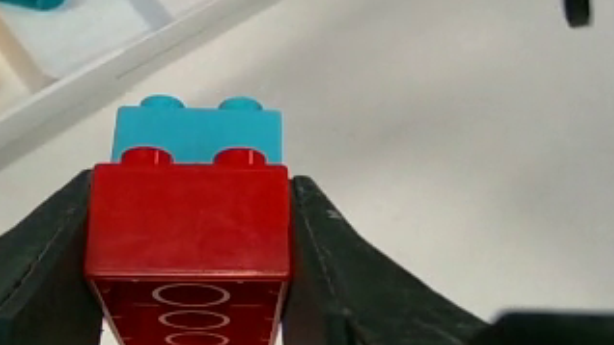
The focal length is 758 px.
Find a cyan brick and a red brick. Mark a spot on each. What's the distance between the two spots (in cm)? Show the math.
Cyan brick: pixel (199, 131), depth ≈ 13.7 cm
Red brick: pixel (188, 243), depth ≈ 11.2 cm
Gap across the image ≈ 1.6 cm
Depth gap = 13.7 − 11.2 = 2.5 cm
Straight-line distance = √(gap across the image² + depth gap²) = √(1.6² + 2.5²) = 3.0 cm
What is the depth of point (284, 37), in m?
0.577
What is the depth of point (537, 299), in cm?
52.9
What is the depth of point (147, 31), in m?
0.537
